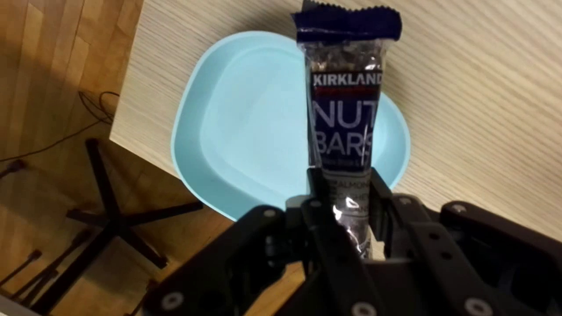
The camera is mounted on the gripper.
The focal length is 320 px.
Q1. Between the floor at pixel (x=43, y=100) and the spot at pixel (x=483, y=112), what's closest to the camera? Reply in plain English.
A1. Depth-wise, of the floor at pixel (x=43, y=100) and the spot at pixel (x=483, y=112), the nearer is the spot at pixel (x=483, y=112).

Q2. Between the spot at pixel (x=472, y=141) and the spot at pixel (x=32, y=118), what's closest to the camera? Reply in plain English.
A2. Depth-wise, of the spot at pixel (x=472, y=141) and the spot at pixel (x=32, y=118), the nearer is the spot at pixel (x=472, y=141).

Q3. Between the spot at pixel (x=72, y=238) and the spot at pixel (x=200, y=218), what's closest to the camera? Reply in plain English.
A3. Depth-wise, of the spot at pixel (x=72, y=238) and the spot at pixel (x=200, y=218), the nearer is the spot at pixel (x=200, y=218).

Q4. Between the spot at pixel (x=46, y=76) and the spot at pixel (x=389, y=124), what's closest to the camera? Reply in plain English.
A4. Depth-wise, of the spot at pixel (x=46, y=76) and the spot at pixel (x=389, y=124), the nearer is the spot at pixel (x=389, y=124).

